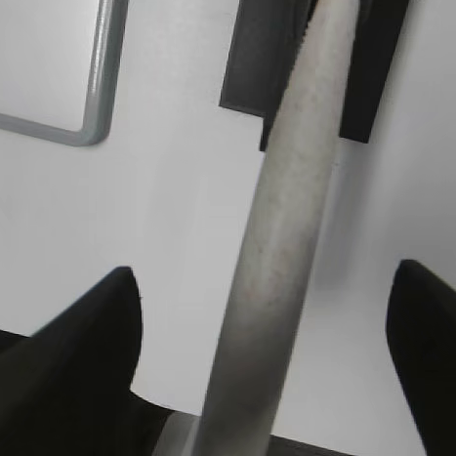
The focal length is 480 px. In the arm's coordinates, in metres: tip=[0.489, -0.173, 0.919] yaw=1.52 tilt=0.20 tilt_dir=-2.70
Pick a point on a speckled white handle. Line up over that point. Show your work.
Speckled white handle: at (288, 223)
Going straight down, the gripper lands at: (265, 303)
Offset right in the image ≈ 0.006 m
Offset up in the image ≈ 0.023 m
Image right, in the arm's axes = (cos(yaw), sin(yaw)) = (cos(1.52), sin(1.52)) = (0.051, 0.999)
Image up, in the arm's axes = (-sin(yaw), cos(yaw)) = (-0.999, 0.051)
Move = offset right · image right + offset up · image up = 0.006 · (0.051, 0.999) + 0.023 · (-0.999, 0.051) = (-0.023, 0.007) m
New position = tip + move = (0.489, -0.173) + (-0.023, 0.007) = (0.466, -0.166) m
Distance to move = √((-0.023)² + 0.007²) = 0.024 m
Already lined up (within 0.02 m)? 0.024 ≥ 0.02, so no
